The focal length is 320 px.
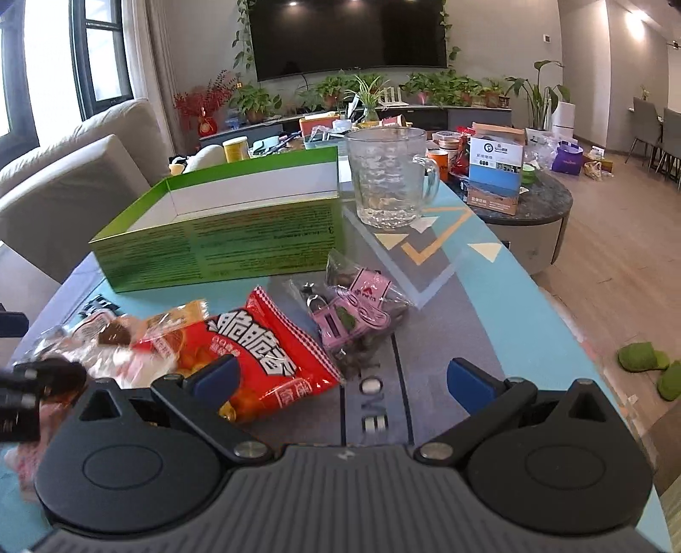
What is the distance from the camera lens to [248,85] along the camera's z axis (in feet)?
6.707

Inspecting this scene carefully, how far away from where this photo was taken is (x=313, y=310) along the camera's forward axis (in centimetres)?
19.5

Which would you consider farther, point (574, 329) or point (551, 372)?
point (574, 329)

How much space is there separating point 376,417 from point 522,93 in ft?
10.195

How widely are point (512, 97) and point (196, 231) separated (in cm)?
298.9

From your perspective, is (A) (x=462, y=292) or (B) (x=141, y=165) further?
(B) (x=141, y=165)

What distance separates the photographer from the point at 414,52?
6.562 feet

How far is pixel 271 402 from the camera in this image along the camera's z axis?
0.494ft

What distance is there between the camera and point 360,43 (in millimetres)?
1937

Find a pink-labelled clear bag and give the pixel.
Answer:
(356, 314)

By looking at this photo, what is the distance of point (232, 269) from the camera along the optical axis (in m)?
0.279

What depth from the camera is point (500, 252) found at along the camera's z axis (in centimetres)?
27.5

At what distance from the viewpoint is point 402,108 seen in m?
2.158

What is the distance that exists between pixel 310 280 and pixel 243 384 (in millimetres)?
131

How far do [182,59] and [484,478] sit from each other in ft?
9.399

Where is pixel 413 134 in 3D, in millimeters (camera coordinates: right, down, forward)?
(74, -162, 311)

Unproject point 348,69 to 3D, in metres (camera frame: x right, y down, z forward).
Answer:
(0.029, -1.670, 2.070)

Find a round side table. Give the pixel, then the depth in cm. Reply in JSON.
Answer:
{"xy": [522, 205], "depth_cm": 76.4}

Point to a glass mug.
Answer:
(389,179)

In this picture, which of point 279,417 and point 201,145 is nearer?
point 279,417
